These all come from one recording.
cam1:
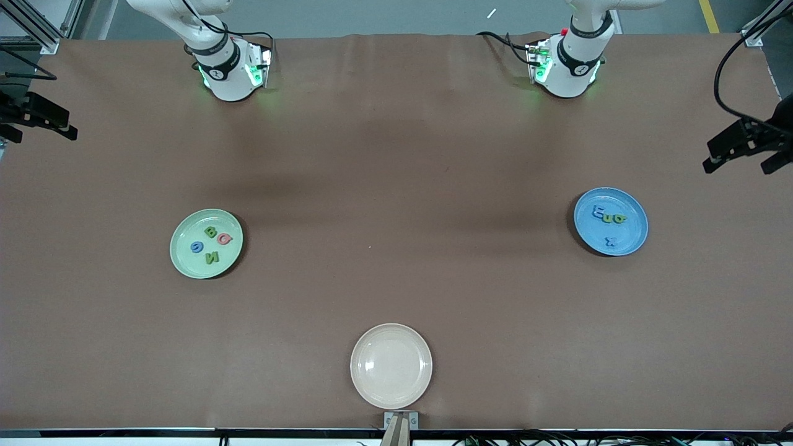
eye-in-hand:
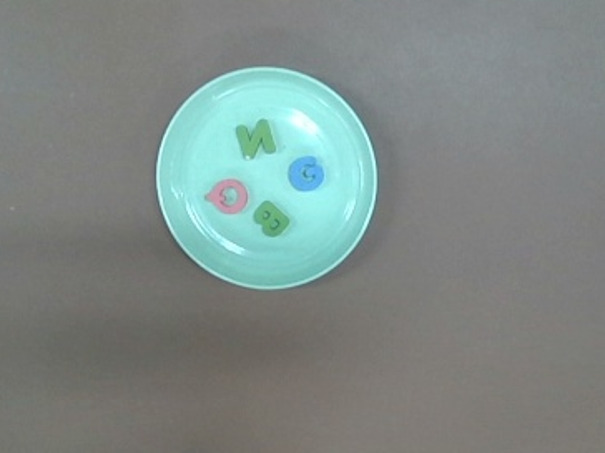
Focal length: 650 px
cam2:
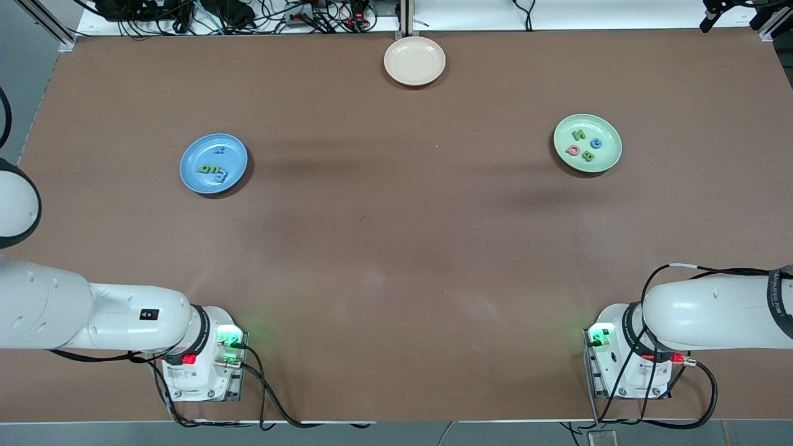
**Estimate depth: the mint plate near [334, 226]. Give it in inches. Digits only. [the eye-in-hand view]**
23.7

